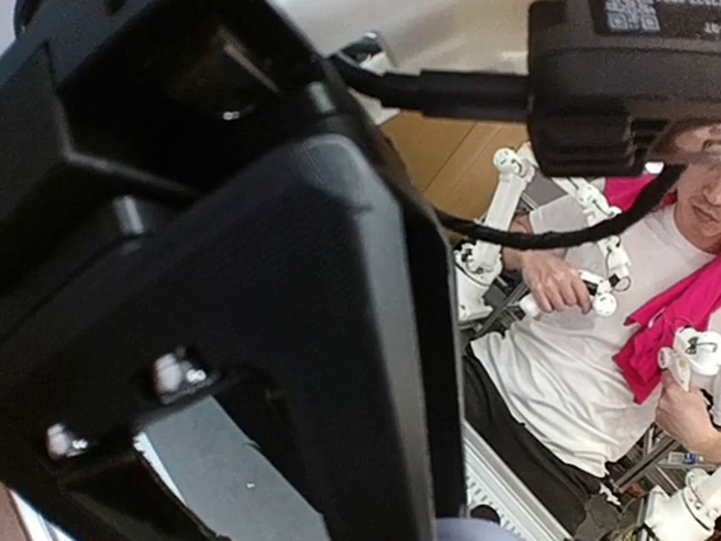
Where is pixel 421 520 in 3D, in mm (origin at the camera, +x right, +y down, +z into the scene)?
(7, 30, 56)

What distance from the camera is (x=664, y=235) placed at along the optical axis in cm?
80.8

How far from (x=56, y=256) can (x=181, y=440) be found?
399 mm

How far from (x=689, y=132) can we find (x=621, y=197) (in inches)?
33.36

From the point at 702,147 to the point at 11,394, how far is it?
0.390 feet

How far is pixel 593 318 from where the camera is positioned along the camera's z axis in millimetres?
865

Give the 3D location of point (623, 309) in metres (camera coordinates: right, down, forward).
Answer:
(0.469, 0.066, 0.827)

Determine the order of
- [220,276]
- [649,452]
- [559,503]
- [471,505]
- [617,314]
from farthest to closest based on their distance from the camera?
[649,452]
[617,314]
[559,503]
[471,505]
[220,276]

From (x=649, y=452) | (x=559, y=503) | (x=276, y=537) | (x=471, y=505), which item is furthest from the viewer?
(x=649, y=452)

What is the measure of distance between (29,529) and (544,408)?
82.3 centimetres

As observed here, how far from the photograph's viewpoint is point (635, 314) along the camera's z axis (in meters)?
0.808

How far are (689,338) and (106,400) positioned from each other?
0.929 metres

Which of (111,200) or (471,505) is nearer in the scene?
(111,200)

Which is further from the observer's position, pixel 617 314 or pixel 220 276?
pixel 617 314

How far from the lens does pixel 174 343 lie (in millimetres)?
52

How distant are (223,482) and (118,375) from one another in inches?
15.40

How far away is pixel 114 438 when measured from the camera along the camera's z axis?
0.209ft

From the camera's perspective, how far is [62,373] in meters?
0.054

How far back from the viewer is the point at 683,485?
29.44 inches

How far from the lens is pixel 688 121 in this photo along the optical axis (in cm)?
7.1

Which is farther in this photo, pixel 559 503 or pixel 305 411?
pixel 559 503

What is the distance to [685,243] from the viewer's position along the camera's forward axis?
2.592 feet

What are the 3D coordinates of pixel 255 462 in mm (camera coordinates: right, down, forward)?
(-98, 174, 437)
